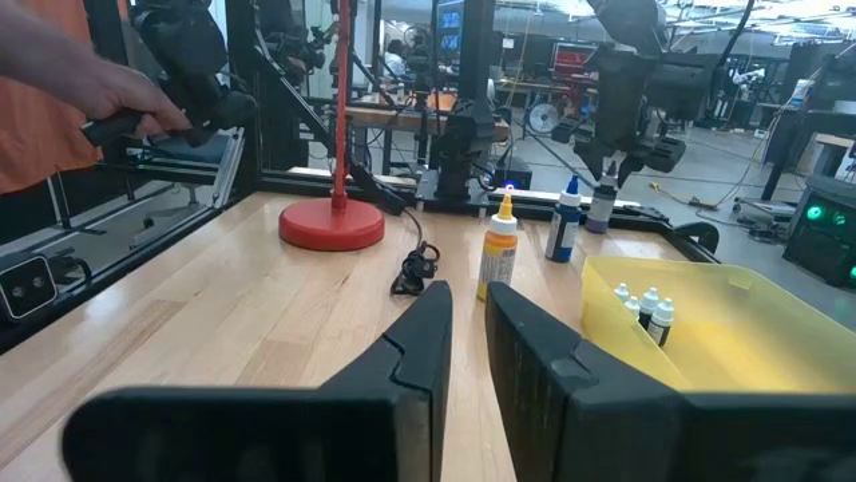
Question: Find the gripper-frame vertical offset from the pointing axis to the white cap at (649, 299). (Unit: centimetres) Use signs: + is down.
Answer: 14.9

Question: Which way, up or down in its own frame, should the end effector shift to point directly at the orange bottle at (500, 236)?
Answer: down

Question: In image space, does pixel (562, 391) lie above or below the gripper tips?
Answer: below

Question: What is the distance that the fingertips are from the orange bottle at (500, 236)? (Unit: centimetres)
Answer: 35.0

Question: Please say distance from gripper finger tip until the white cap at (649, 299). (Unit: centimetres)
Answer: 38.7

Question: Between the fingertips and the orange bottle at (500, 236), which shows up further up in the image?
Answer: the orange bottle at (500, 236)

